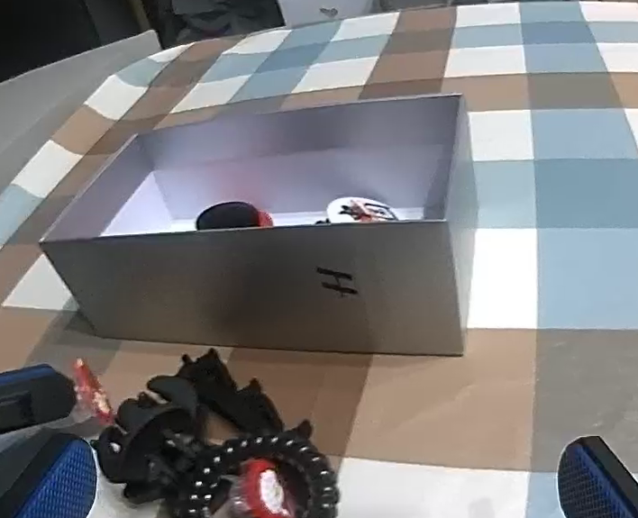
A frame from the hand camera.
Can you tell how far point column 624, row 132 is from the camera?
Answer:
0.294 m
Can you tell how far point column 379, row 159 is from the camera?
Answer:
0.269 m
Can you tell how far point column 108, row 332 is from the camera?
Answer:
0.266 m
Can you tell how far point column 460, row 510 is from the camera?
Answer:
0.159 m
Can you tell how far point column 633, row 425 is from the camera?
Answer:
0.162 m
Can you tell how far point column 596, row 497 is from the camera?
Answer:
0.086 m
